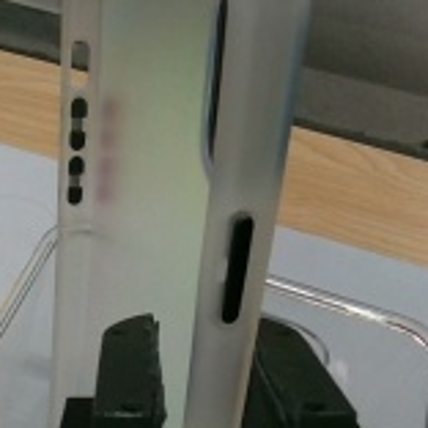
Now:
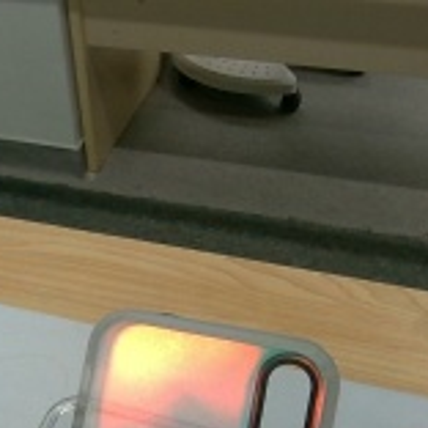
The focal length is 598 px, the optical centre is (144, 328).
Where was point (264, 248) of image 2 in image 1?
hidden
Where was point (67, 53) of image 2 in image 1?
out of view
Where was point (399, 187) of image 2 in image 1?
[397, 90]
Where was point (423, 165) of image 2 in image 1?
[425, 69]
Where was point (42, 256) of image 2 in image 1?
[27, 93]
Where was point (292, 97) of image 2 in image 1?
out of view
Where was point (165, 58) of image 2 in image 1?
out of view
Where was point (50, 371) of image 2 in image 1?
[36, 217]
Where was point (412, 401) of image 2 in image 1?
out of view
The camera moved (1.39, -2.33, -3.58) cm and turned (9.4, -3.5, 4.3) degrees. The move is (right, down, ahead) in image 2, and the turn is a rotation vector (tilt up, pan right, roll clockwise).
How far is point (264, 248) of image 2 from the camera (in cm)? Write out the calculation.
Match in image 1: hidden, so can't triangulate
Depth ≈ 129.3 cm
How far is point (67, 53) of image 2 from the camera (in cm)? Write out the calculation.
Match in image 1: out of view, so can't triangulate
Depth ≈ 129.8 cm
